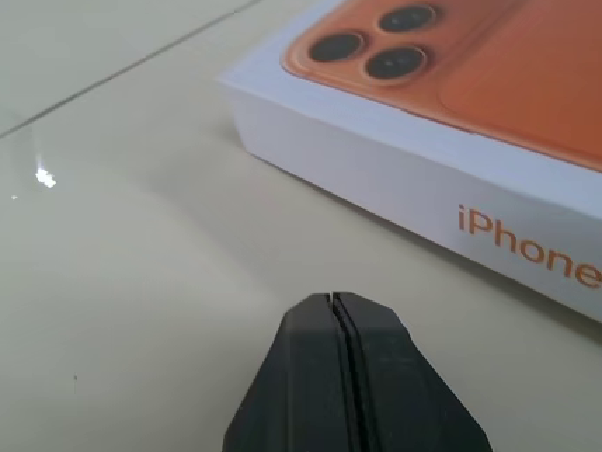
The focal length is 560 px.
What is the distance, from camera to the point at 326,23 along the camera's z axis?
0.16 meters

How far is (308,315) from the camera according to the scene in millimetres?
83

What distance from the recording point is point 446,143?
0.11 m

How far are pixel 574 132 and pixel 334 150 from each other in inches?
1.99

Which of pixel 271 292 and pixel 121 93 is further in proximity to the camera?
pixel 121 93

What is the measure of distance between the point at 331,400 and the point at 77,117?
6.28 inches

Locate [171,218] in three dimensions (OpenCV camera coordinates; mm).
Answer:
(-34, -2, 144)

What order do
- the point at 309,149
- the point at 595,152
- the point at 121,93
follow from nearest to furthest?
1. the point at 595,152
2. the point at 309,149
3. the point at 121,93

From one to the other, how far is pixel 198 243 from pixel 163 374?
0.126 feet

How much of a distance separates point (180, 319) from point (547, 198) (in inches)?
3.00

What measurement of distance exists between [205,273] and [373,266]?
39 mm

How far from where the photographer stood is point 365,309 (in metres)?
0.09

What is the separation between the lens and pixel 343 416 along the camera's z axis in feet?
0.20

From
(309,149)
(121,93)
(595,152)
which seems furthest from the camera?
(121,93)

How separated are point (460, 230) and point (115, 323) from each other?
3.01 inches

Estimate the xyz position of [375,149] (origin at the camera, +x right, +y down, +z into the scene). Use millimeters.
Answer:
(16, -16, 122)

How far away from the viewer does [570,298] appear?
0.11 m

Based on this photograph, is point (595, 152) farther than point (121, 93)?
No

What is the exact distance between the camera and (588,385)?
100 mm

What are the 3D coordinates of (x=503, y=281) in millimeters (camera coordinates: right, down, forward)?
(44, 12, 120)

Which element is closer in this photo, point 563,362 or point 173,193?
point 563,362

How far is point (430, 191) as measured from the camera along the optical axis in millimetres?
118

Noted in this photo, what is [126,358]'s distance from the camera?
0.11 meters
